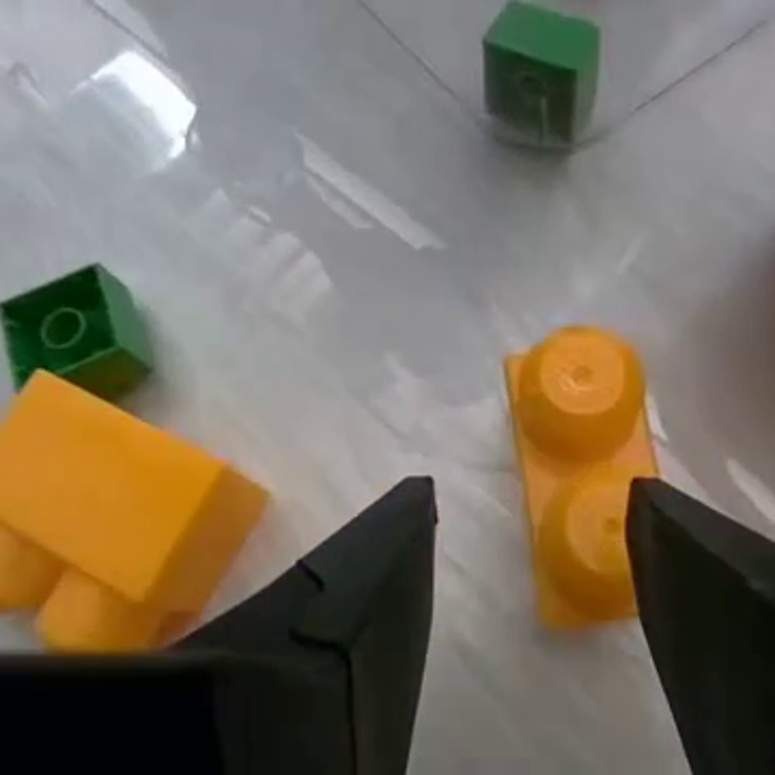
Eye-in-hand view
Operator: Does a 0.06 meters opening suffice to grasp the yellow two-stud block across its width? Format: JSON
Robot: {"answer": true}
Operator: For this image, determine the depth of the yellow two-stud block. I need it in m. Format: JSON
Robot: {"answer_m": 0.151}
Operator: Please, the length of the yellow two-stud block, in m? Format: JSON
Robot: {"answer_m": 0.063}
